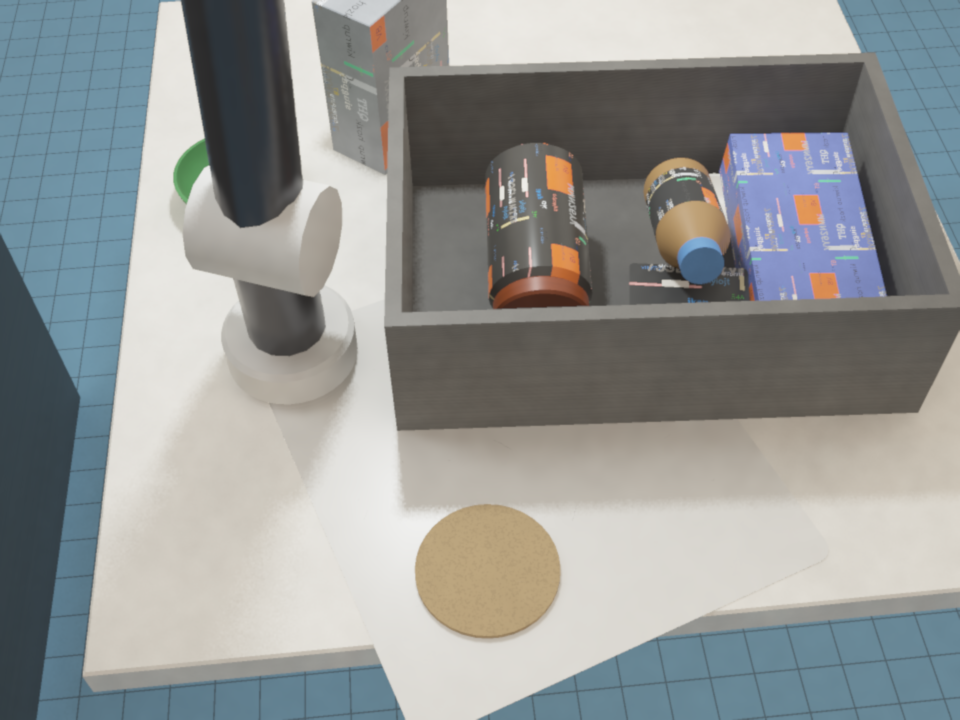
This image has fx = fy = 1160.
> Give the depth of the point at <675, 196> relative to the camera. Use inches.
33 inches
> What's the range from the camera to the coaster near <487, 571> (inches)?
30 inches
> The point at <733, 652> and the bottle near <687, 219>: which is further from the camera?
the point at <733, 652>
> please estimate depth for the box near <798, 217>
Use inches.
34 inches
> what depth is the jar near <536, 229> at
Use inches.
33 inches
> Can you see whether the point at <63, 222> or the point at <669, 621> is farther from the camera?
the point at <63, 222>
